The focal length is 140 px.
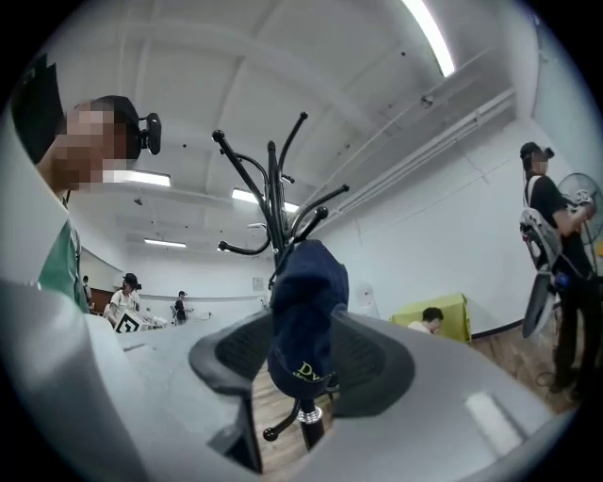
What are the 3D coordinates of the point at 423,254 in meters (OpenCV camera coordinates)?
(2.013, 0.262, 1.916)

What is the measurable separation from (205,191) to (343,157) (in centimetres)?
329.7

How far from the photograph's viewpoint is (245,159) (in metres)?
0.40

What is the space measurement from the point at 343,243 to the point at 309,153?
2.18 meters

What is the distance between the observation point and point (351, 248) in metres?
3.15

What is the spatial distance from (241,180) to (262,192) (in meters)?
0.60

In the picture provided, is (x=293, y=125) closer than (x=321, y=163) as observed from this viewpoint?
Yes

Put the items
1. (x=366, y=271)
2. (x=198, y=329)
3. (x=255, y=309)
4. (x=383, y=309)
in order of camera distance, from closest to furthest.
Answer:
1. (x=383, y=309)
2. (x=366, y=271)
3. (x=198, y=329)
4. (x=255, y=309)

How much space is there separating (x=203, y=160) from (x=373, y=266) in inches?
157.50

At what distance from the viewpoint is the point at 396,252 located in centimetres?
231.7

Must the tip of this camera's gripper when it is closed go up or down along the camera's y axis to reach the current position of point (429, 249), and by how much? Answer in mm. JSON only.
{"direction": "down", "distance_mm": 113}

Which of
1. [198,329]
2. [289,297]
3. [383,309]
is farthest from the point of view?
[198,329]

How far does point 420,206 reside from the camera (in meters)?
2.02

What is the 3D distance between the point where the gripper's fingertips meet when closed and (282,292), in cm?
5.0

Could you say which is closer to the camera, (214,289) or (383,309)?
(383,309)

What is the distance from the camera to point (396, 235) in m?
2.35

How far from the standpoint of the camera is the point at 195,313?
3924 mm

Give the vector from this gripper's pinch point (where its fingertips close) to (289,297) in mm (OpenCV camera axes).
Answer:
(-6, 12, 46)

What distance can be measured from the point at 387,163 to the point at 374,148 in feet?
1.35

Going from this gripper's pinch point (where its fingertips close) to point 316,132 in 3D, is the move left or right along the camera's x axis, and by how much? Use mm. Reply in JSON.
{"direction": "right", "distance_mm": 283}

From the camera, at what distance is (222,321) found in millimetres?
4391

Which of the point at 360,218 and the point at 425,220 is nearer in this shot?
the point at 425,220

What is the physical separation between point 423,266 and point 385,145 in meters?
2.42

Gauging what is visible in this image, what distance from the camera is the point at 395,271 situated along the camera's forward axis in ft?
7.46

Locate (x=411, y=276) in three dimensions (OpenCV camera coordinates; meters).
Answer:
(1.867, 0.639, 2.025)

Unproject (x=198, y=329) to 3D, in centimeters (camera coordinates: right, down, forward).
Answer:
(-354.9, 314.3, 375.2)

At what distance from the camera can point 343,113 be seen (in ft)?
6.55
